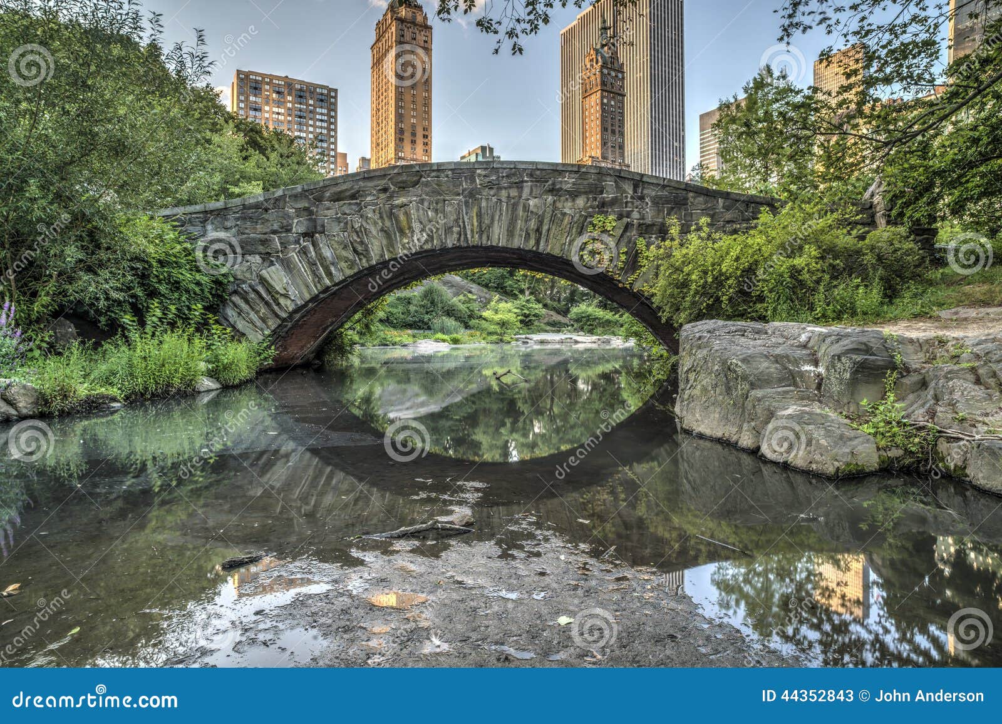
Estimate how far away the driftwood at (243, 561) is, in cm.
237.7
